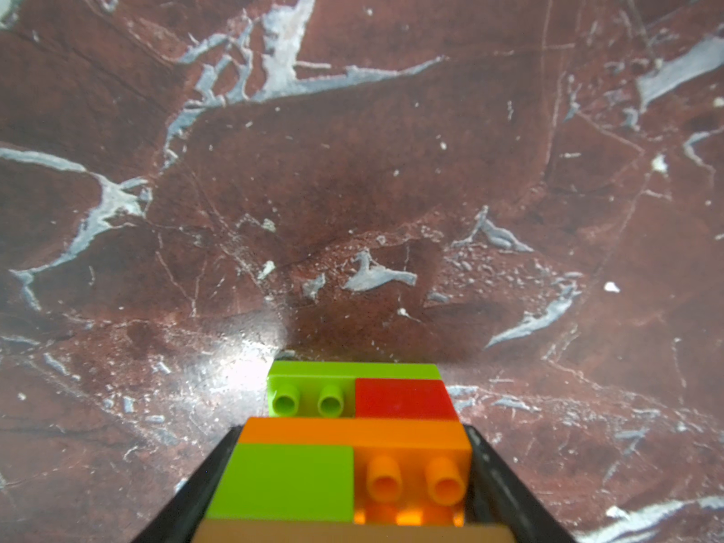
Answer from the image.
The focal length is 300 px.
Distance of the spot at pixel (158, 24) from the lens? Report lengths in millimetres.
~89 millimeters
Which is farther out, the spot at pixel (589, 342) or the spot at pixel (348, 59)?
the spot at pixel (589, 342)
How far does the spot at pixel (250, 150) lie from the point of view of this shot? Report lengths in millimetres.
~99 millimeters
Next, the distance between the spot at pixel (114, 359) and the spot at pixel (250, 150). Report lengths in millimetres.
~95 millimeters
How far into the scene is the spot at pixel (130, 178), counting from the camera? Report lengths in millimetres.
~100 millimeters
Would you say the spot at pixel (114, 359) sits under 300 millimeters away from the camera?
yes
